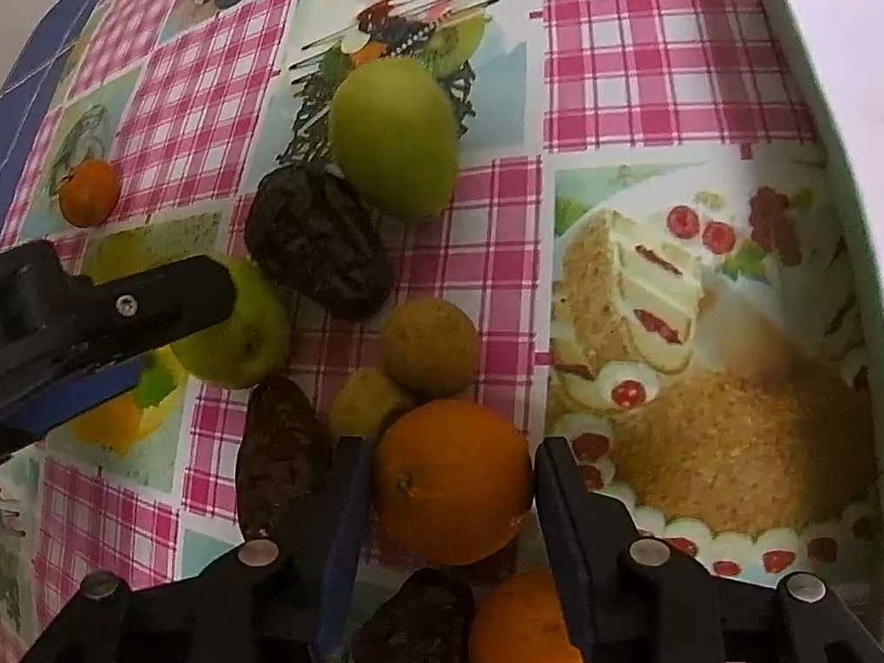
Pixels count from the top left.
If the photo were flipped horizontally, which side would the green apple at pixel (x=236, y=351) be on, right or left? Right
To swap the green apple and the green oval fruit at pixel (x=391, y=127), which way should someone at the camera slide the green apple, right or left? Right
